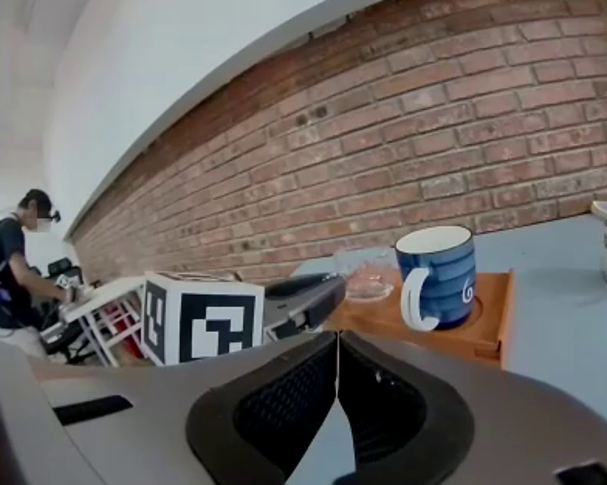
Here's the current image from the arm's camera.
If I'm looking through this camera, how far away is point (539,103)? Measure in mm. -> 331 millimetres
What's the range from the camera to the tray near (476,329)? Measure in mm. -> 183 millimetres
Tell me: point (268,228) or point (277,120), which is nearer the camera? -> point (277,120)
